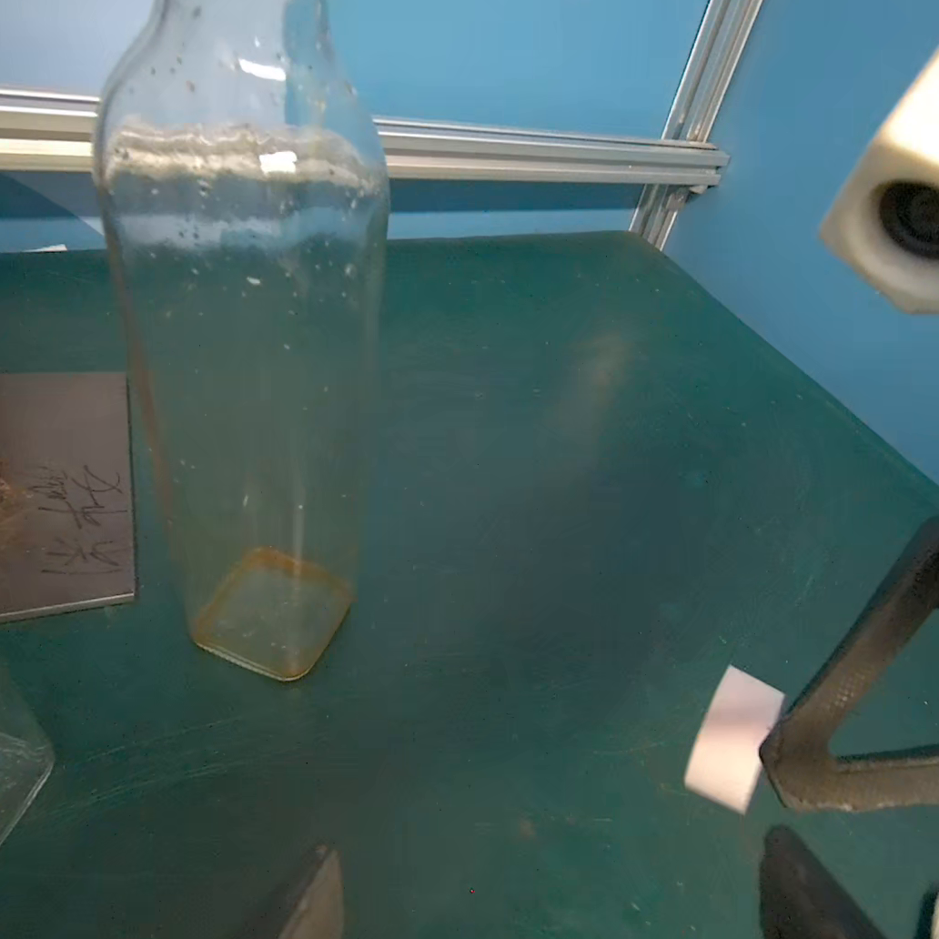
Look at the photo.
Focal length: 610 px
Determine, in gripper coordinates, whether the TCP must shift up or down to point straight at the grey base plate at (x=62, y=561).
down
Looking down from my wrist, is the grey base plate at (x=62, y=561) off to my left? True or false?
true
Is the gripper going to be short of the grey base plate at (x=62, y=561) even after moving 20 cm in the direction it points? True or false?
false
